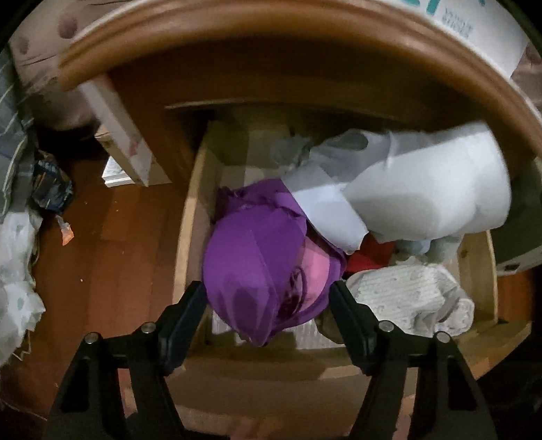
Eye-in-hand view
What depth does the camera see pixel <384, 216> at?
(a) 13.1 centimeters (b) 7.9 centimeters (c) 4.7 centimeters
(a)
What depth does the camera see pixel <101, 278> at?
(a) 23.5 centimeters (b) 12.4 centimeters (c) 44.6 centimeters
(c)
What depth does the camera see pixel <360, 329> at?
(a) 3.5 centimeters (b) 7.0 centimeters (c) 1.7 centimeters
(b)
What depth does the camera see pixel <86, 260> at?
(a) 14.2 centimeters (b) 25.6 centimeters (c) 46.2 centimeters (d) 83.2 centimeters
(c)
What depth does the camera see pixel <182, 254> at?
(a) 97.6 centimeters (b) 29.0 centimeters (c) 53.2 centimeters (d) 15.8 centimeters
(d)
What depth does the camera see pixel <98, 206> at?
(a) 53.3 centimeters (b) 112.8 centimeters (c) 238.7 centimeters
(a)
